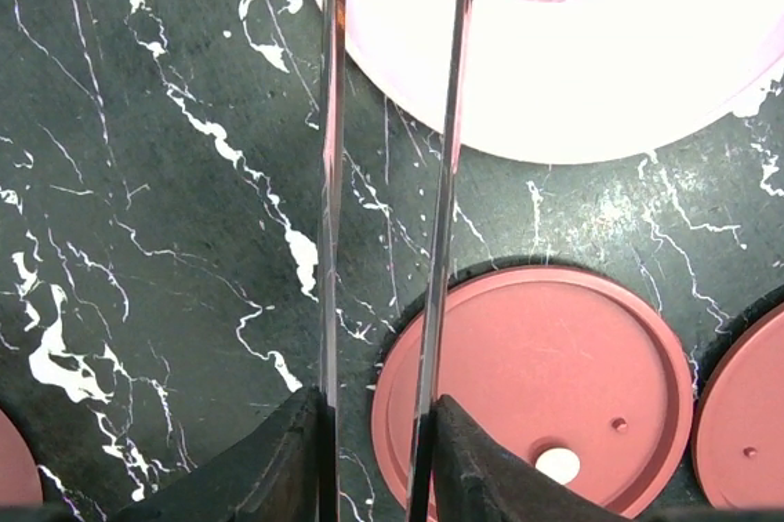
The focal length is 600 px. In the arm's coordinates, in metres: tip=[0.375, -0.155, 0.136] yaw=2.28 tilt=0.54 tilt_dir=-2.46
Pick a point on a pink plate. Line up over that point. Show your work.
Pink plate: at (608, 71)
Where the gripper would land: (373, 279)
Gap right in the image: about 0.088 m
Gap up in the image: about 0.084 m
Image right, in the arm's axes = (cos(yaw), sin(yaw)) = (cos(2.28), sin(2.28)) = (-0.651, 0.759)
Image up, in the arm's axes = (-sin(yaw), cos(yaw)) = (-0.759, -0.651)
Move = gap right * image right + gap up * image up = 0.088 * (-0.651, 0.759) + 0.084 * (-0.759, -0.651) = (-0.121, 0.012) m
New position = tip + move = (0.375, -0.155) + (-0.121, 0.012) = (0.254, -0.143) m
Length of the move = sqrt((-0.121)^2 + 0.012^2) = 0.122 m
Lined up already (within 0.02 m)? 0.122 >= 0.02, so no
